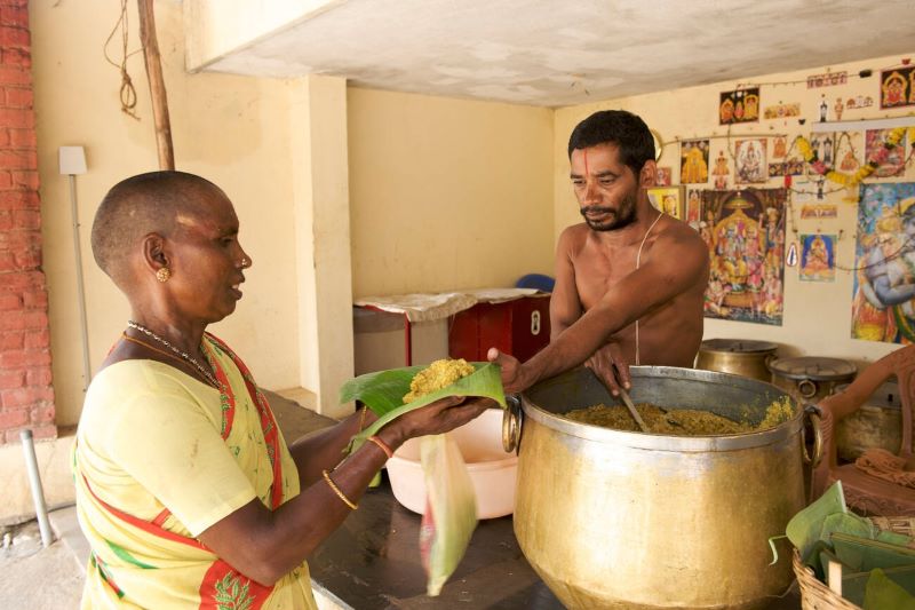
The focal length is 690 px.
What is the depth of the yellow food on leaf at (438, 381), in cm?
132.6
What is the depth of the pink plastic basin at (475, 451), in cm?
174.6
